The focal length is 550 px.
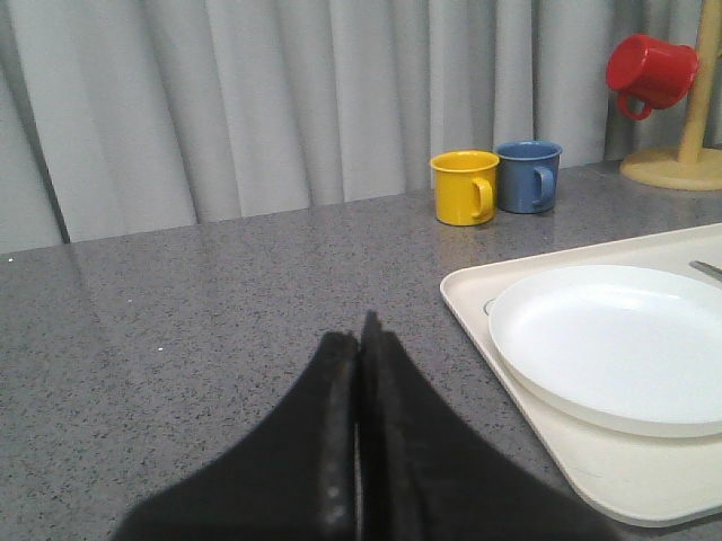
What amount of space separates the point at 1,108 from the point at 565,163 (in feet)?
2.323

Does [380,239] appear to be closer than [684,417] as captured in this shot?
No

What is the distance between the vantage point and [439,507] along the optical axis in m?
0.061

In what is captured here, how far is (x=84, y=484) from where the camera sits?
328 mm

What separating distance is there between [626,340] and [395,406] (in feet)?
1.217

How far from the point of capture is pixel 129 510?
308 millimetres

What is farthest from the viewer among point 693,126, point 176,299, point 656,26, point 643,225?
point 656,26

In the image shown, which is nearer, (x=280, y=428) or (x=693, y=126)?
(x=280, y=428)

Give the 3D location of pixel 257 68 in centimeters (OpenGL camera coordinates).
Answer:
(-12.2, 20.8, -65.2)

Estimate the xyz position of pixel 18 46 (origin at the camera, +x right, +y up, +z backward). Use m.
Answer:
(-0.371, 0.215, -0.602)

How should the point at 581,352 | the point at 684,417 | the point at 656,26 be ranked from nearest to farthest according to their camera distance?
the point at 684,417
the point at 581,352
the point at 656,26

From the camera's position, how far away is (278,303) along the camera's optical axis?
505 millimetres

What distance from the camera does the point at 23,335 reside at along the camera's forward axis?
0.494 metres

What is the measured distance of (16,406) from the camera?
15.82 inches

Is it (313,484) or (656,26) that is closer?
(313,484)

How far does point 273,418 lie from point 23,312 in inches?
21.58

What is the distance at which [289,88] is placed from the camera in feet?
2.222

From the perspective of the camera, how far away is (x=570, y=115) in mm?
755

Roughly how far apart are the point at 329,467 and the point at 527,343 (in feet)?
1.213

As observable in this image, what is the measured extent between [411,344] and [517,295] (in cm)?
9.9

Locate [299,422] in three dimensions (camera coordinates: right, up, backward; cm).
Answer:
(-0.9, -2.6, -8.0)

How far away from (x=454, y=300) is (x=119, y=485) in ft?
0.934

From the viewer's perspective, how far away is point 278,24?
0.649 m
